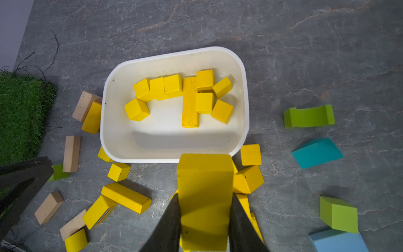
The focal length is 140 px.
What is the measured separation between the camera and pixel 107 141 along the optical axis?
241mm

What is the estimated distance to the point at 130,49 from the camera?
33.7cm

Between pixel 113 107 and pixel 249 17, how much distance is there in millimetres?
315

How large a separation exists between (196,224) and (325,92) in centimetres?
28.5

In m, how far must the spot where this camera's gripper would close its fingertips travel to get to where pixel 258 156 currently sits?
0.15

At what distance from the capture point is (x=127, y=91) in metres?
0.29

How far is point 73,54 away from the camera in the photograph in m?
0.37

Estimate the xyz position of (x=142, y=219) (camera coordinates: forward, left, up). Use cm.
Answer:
(27.6, 11.6, -17.6)

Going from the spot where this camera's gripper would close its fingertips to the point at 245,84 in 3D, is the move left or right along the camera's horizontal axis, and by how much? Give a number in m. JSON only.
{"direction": "right", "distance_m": 0.061}

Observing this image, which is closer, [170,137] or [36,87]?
[170,137]

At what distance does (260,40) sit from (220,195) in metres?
0.29

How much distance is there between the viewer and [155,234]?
0.211 ft

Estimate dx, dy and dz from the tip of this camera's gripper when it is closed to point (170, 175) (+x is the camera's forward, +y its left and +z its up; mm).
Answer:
(181, 62, -46)

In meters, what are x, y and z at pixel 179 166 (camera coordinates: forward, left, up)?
(0.073, 0.012, -0.021)

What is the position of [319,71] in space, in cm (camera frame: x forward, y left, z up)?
(24.7, -20.4, 8.3)

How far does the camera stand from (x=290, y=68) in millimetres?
257

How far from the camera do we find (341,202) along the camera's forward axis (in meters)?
0.20

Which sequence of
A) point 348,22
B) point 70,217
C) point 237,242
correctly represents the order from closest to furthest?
point 237,242, point 348,22, point 70,217

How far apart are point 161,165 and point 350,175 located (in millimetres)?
317

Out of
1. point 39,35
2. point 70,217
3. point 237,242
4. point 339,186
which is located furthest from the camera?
point 39,35

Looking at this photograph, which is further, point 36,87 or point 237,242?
point 36,87

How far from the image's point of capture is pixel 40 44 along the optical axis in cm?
40.3

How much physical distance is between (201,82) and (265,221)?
0.24 m

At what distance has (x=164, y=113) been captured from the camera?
29.3cm

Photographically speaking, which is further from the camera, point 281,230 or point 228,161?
point 281,230

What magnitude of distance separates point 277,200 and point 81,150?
1.366 ft

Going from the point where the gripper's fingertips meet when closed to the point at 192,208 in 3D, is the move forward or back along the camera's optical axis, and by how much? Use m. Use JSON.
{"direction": "back", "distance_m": 0.018}
